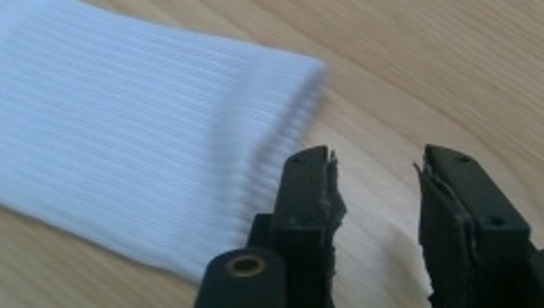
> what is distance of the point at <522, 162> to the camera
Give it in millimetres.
about 132mm
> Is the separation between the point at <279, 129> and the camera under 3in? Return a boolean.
false
